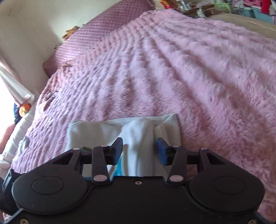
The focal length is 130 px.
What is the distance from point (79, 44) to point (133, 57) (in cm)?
150.1

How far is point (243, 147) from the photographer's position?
98 millimetres

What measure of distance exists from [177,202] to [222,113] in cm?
13.8

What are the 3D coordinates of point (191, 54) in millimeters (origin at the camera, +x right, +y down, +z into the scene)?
(132, -147, 284)

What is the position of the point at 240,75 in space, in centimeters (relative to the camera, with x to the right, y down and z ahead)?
(16.2, -5.9, 15.3)

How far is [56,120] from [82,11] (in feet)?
6.24

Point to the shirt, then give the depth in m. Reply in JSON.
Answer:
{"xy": [138, 130], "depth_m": 0.156}

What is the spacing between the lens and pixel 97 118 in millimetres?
319

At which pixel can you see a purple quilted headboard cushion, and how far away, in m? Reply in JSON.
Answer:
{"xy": [103, 31], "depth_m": 1.449}

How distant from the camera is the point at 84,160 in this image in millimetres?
82

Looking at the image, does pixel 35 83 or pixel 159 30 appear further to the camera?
pixel 35 83

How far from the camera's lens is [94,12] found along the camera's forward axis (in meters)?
1.44

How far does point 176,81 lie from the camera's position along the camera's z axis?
0.814 feet

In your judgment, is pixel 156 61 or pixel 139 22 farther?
pixel 139 22

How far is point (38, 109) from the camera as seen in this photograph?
103.5cm

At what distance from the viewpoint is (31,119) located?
112.7cm

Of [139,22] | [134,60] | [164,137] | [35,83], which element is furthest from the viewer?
[35,83]

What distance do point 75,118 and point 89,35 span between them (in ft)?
5.26

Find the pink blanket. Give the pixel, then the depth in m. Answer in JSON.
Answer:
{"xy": [190, 68], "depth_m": 0.239}

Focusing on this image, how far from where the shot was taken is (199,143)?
143mm
